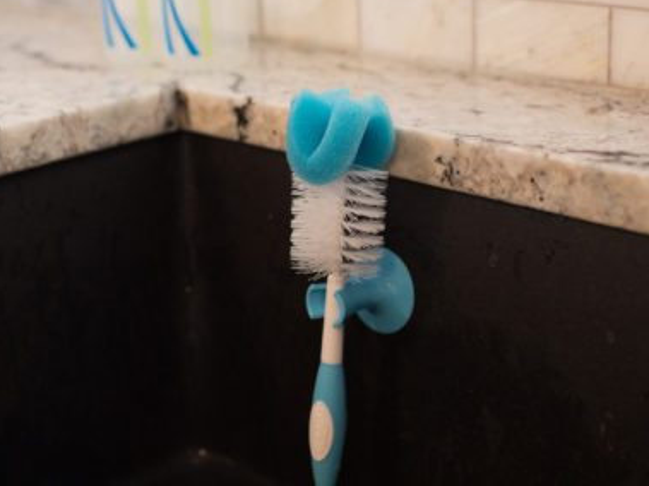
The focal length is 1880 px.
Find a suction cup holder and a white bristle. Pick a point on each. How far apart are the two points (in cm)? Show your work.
Suction cup holder: at (370, 296), depth ≈ 103.7 cm
White bristle: at (338, 225), depth ≈ 100.9 cm
Difference across the image ≈ 4.4 cm
Depth difference = 103.7 - 100.9 = 2.8 cm
Straight-line distance = sqrt(difference across the image^2 + depth difference^2) = sqrt(4.4^2 + 2.8^2) = 5.2 cm
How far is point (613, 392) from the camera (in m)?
0.970
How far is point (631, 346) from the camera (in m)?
0.957
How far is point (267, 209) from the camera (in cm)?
111.6
